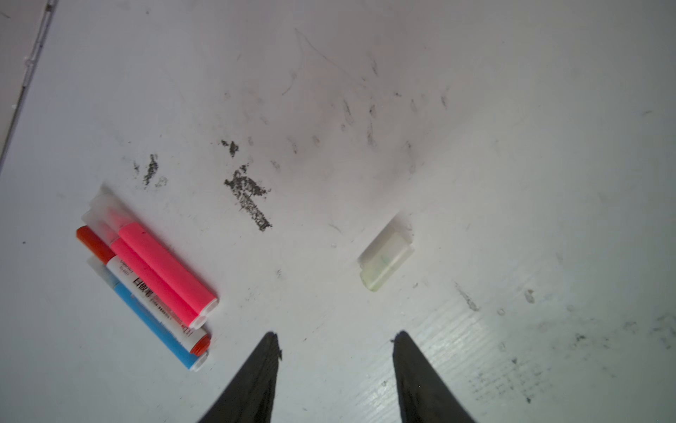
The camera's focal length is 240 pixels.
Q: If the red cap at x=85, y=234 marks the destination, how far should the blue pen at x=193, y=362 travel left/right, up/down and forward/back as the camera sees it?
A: Left 97 mm, up 98 mm, forward 8 mm
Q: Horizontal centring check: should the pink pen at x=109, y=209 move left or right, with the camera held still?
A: Right
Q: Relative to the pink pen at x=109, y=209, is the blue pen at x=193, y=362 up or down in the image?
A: Down
